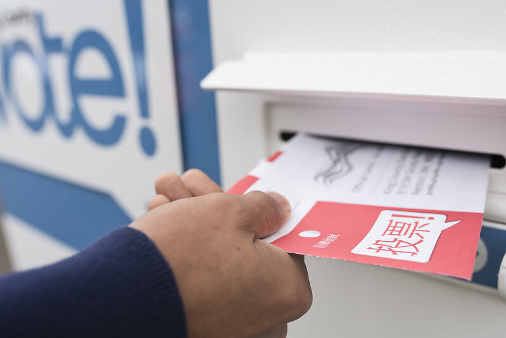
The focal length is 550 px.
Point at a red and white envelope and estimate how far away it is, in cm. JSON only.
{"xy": [378, 202], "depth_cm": 25.8}
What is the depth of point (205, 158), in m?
0.38
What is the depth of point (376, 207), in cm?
25.4
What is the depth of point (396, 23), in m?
0.26
